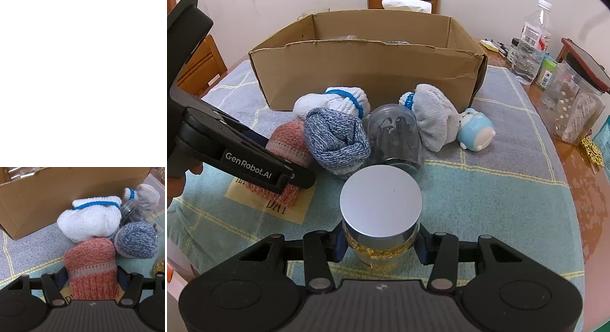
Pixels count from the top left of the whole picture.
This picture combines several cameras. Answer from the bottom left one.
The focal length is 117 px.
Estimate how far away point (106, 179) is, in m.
0.155
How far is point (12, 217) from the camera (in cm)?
12.2
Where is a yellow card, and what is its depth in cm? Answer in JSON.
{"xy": [67, 296], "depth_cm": 14.5}
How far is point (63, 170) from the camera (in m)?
0.107
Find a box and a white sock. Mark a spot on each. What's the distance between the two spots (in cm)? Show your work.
Box: pixel (56, 186), depth ≈ 12.3 cm
White sock: pixel (89, 223), depth ≈ 13.2 cm
Offset across the image ≈ 5.8 cm
Depth offset = 13.2 − 12.3 = 0.9 cm
Distance = √(offset across the image² + depth offset²) = √(5.8² + 0.9²) = 5.9 cm
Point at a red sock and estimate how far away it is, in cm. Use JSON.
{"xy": [92, 268], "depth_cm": 12.5}
